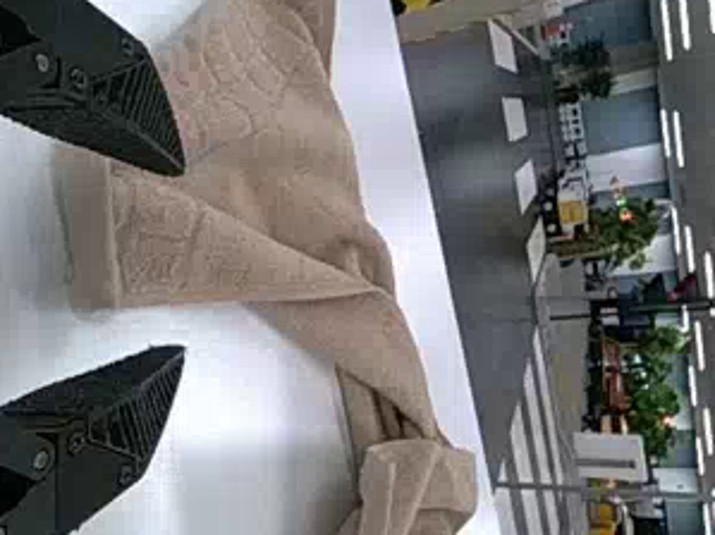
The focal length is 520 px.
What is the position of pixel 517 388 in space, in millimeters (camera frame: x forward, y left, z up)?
(4898, -1526, -1150)

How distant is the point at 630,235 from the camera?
8.10 m

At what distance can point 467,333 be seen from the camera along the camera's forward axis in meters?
3.67

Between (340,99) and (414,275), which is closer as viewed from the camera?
(340,99)

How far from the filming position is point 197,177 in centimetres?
27.9

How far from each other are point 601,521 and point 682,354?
6.07m

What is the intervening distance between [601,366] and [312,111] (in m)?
12.55

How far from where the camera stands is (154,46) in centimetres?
28.5

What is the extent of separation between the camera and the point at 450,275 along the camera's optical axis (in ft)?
11.43

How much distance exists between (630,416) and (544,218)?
4098 millimetres

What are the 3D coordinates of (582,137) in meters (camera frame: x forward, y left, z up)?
(13.052, -5.770, 3.347)

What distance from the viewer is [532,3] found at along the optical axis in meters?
2.42

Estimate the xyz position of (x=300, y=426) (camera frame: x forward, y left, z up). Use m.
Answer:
(0.346, 0.038, -0.106)

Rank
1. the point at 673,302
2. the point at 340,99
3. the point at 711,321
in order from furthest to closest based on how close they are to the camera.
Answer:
the point at 711,321
the point at 673,302
the point at 340,99

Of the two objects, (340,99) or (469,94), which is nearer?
(340,99)

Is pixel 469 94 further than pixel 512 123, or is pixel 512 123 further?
pixel 512 123

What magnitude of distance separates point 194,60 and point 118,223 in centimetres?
11.3

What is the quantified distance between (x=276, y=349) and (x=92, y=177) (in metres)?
0.16

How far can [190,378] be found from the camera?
0.27 m

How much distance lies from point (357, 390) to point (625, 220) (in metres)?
9.03

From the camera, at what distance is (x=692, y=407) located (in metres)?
11.24

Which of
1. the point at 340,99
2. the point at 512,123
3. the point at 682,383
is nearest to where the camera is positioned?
the point at 340,99

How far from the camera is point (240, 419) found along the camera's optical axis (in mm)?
300
